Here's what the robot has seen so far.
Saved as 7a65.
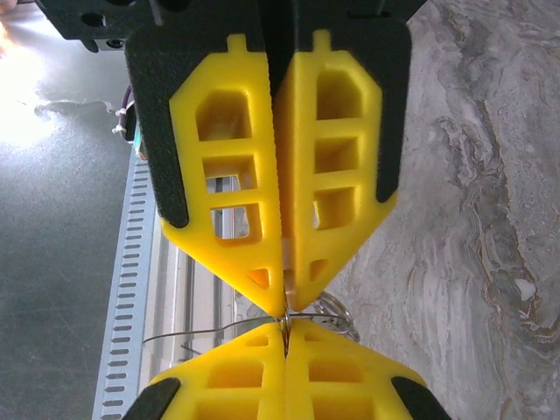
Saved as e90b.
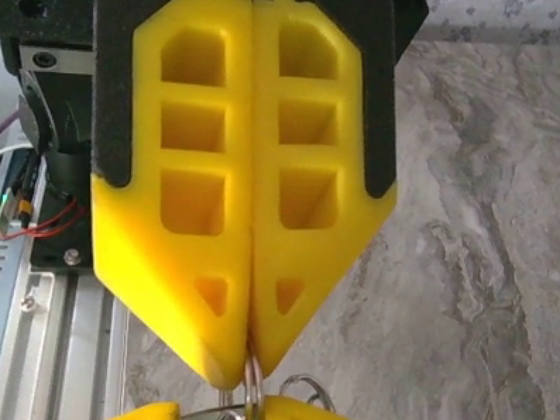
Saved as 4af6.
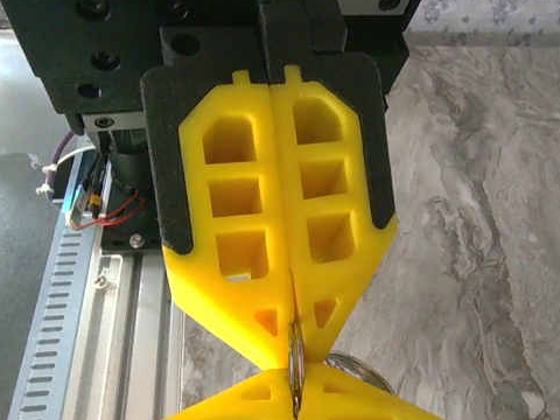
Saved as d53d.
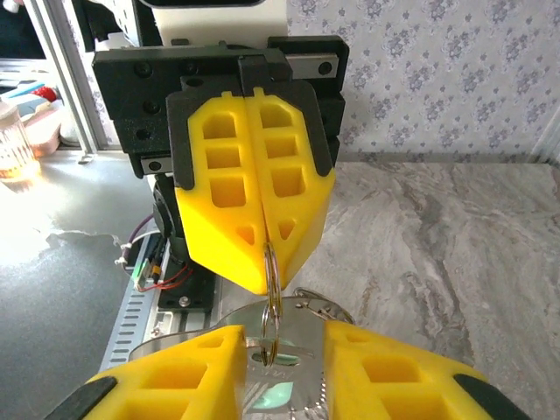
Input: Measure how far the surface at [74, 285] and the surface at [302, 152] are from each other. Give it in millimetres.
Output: The estimated distance from the surface at [302, 152] to the surface at [74, 285] is 473 mm.
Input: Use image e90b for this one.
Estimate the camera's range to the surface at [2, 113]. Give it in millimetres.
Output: Looking through the camera, the surface at [2, 113] is about 533 mm away.
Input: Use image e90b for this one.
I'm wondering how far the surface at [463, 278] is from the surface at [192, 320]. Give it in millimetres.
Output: From the surface at [192, 320] to the surface at [463, 278] it is 437 mm.
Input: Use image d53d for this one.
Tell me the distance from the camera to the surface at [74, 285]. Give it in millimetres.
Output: Judging by eye, the surface at [74, 285] is 464 mm from the camera.
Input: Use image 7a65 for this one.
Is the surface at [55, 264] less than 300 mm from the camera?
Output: no
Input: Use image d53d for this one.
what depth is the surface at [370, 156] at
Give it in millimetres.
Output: The camera sees the surface at [370, 156] at a depth of 796 mm.
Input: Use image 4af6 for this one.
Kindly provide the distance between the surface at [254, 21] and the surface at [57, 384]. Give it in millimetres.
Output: The direct distance between the surface at [254, 21] and the surface at [57, 384] works out to 362 mm.
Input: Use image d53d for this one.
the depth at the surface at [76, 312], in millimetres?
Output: The surface at [76, 312] is at a depth of 434 mm.
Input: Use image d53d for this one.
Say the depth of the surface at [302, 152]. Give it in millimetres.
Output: From the lens, the surface at [302, 152] is about 111 mm away.
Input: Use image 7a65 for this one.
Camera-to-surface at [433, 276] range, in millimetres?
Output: Seen from the camera, the surface at [433, 276] lies at a depth of 347 mm.
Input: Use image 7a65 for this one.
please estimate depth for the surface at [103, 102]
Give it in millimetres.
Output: The surface at [103, 102] has a depth from the camera of 476 mm.
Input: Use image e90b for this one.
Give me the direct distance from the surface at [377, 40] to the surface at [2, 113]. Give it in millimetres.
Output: Measured point to point, the surface at [377, 40] and the surface at [2, 113] are 531 mm apart.
